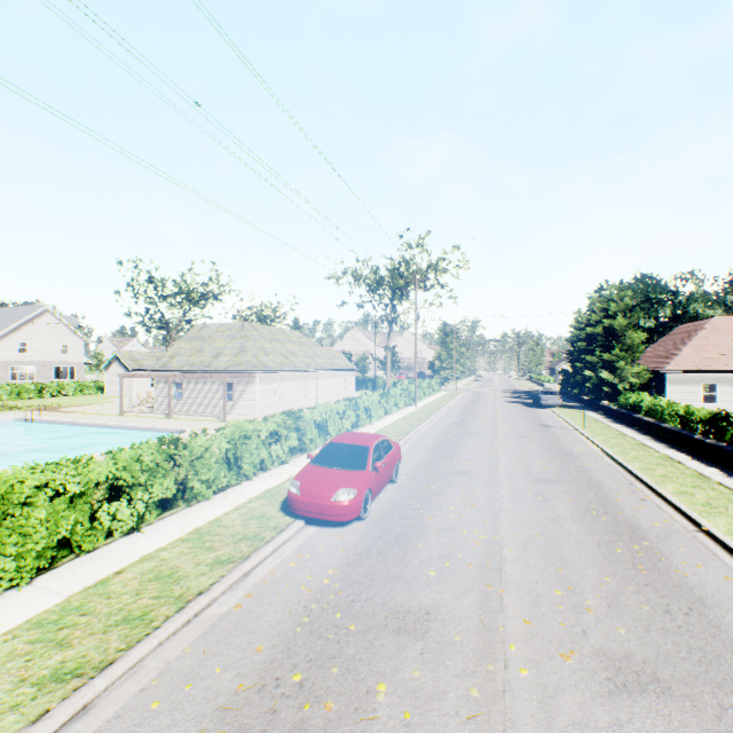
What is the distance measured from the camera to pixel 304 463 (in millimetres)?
13828

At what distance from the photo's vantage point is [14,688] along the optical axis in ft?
13.6

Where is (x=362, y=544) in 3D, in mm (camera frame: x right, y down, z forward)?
(-84, 3753, 7723)

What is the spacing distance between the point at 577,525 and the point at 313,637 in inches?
266

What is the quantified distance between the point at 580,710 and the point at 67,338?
67.9m

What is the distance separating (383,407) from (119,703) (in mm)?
22697

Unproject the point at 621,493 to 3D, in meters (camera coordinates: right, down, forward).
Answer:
(7.57, 3.76, 10.88)

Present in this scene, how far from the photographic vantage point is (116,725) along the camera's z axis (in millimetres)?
3840

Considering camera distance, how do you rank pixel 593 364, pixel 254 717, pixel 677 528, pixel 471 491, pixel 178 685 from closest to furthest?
1. pixel 254 717
2. pixel 178 685
3. pixel 677 528
4. pixel 471 491
5. pixel 593 364

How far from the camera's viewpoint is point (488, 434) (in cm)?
2012

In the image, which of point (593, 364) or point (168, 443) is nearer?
point (168, 443)

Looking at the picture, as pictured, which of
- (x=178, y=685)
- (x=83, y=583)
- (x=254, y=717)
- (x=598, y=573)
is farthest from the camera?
(x=598, y=573)

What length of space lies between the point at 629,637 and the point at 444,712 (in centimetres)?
300

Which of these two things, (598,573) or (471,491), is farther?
(471,491)

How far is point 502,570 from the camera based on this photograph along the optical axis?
6.71 m

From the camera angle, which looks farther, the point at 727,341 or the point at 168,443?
the point at 727,341

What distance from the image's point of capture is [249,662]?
465cm

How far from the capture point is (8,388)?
39.3 metres

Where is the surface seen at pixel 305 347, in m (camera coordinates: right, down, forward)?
(-6.64, -2.05, 39.69)

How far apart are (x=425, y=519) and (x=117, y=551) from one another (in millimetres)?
6597

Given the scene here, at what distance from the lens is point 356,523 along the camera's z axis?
28.7 ft

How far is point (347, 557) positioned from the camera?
7.21 m

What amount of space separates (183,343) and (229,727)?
33632mm
